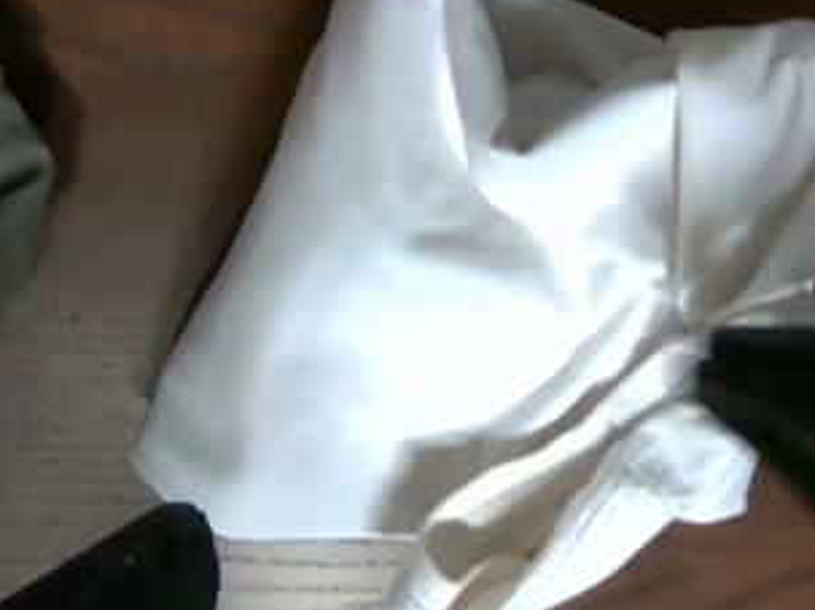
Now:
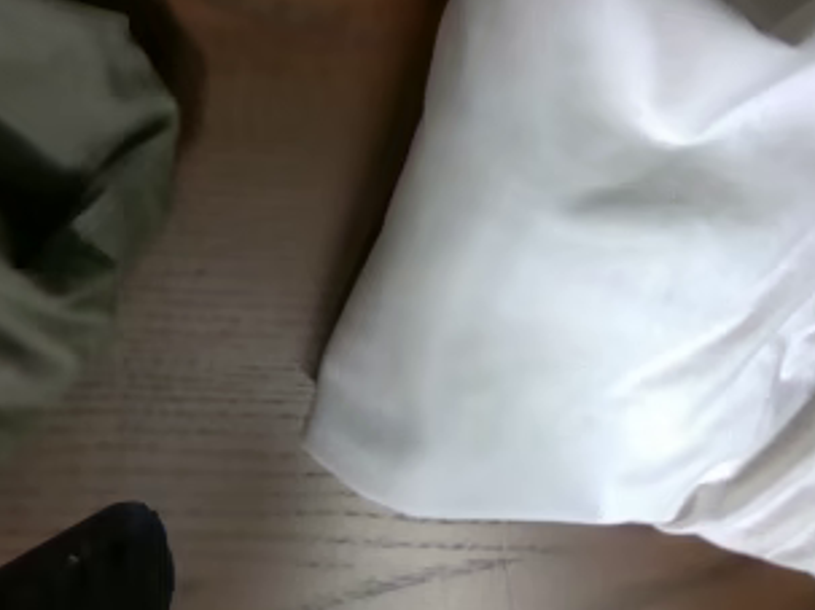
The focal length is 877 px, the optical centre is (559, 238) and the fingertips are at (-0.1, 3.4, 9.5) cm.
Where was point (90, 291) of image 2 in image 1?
out of view
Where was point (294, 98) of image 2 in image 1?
[171, 147]
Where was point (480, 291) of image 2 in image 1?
[312, 317]
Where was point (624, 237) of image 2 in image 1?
[452, 277]
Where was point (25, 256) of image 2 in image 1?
out of view
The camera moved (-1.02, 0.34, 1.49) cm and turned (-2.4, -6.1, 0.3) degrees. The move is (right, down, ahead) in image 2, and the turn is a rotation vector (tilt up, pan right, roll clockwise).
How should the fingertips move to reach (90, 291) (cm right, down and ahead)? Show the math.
Match in image 1: out of view, so can't triangulate
Estimated depth ~ 20.5 cm
Right of the camera ~ -11.1 cm
Down from the camera ~ 1.3 cm
Offset = (right, down, depth) - fingertips = (-11.1, 1.3, 20.5) - (-0.1, 3.4, 9.5) = (-11.0, -2.1, 11.0) cm
Between the fingers? no
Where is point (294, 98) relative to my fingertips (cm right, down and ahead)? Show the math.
Match in image 1: (171, 147)
Lens distortion: small
With the camera's turn undone = (171, 147) rotated by (2.4, 6.1, -0.3) degrees = (276, 116)
Disparity in x = 276 - 294 = -18 px
Pixels from centre = 276 - 559 = -283 px
Depth = (focal length * move right - pixels from centre * move ahead) / disparity = (877 * (-1.02) - (-283) * 1.49) / (-18) = (-894.54 - (-421.67)) / (-18) = -472.87 / (-18) = 26.3 cm
Right of the camera = (x - centre x) * depth / focal length = (294 - 559) * 26.3 / 877 = -7.9 cm
Down from the camera = (y - centre y) * depth / focal length = (98 - 238) * 26.3 / 877 = -4.2 cm
Offset = (right, down, depth) - fingertips = (-7.9, -4.2, 26.3) - (-0.1, 3.4, 9.5) = (-7.8, -7.6, 16.8) cm
Between the fingers? no
